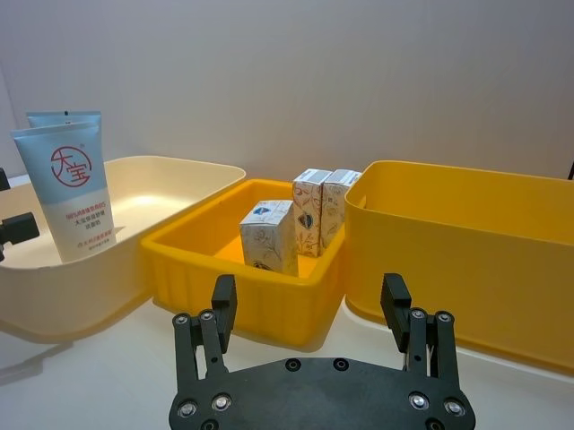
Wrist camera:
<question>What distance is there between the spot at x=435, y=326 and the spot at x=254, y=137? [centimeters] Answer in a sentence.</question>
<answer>My estimate is 44.4 centimetres.</answer>
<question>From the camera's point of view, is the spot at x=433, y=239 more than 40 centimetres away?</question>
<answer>No</answer>
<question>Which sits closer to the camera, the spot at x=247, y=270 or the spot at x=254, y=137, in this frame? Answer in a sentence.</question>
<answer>The spot at x=247, y=270 is closer.</answer>
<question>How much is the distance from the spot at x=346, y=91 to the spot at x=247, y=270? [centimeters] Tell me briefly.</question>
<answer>Straight line: 29.3 centimetres.</answer>
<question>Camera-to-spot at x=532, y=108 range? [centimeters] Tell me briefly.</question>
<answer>Approximately 39.4 centimetres.</answer>
